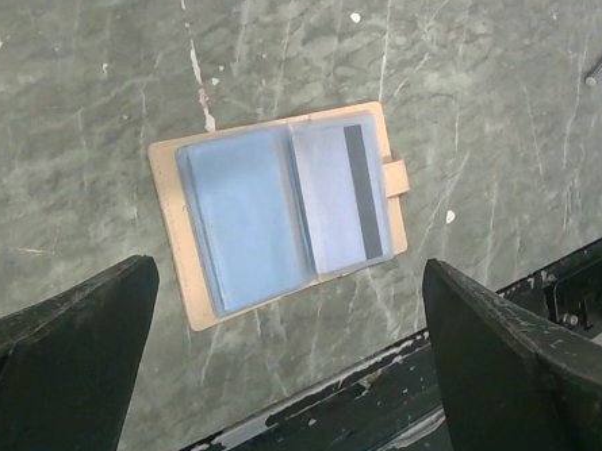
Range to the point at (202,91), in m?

about 0.292 m

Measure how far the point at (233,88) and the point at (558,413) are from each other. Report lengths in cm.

about 26.5 cm

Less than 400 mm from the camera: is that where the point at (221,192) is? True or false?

true

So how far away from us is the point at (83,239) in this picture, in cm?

about 26.4 cm

